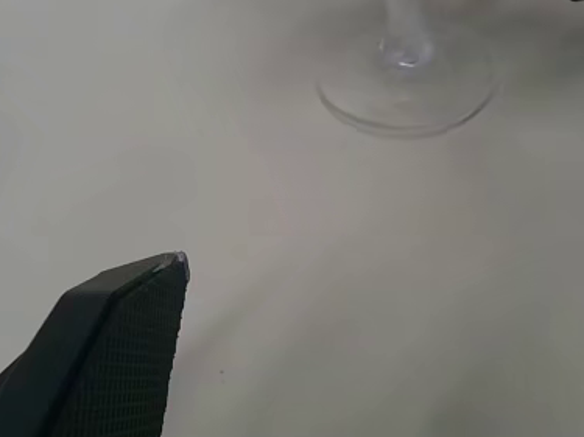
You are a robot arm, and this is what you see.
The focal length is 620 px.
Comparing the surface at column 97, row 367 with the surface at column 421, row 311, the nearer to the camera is the surface at column 97, row 367.
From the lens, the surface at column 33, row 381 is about 7 centimeters away.
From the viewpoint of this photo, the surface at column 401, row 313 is 16 centimeters away.
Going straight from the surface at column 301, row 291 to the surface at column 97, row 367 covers 10 centimeters.
